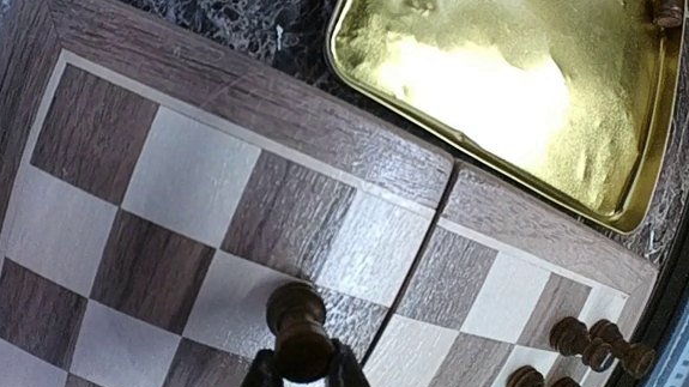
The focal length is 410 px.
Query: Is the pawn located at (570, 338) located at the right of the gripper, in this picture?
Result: yep
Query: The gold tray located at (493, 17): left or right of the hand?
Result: right
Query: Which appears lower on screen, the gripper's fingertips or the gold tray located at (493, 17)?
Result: the gripper's fingertips
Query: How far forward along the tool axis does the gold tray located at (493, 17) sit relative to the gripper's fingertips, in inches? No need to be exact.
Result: ~4 inches
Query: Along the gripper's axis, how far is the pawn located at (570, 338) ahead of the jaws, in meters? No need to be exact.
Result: ~0.02 meters
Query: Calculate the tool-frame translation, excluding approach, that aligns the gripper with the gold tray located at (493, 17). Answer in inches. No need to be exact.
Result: right: 3 inches and up: 3 inches
